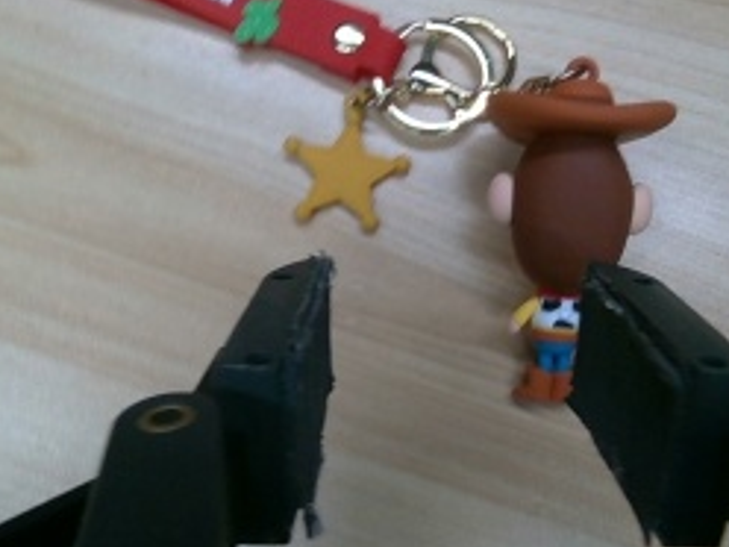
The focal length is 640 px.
range the gold star @ (348,172) to the cowboy figure keychain @ (574,201): 5.4 cm
the cowboy figure keychain @ (574,201) depth estimate: 13.2 cm
depth reading for point (645,224): 14.6 cm
distance camera to the gold star @ (348,172): 15.6 cm
point (695,480) depth (from camera): 7.1 cm
camera range to point (330,180): 15.5 cm
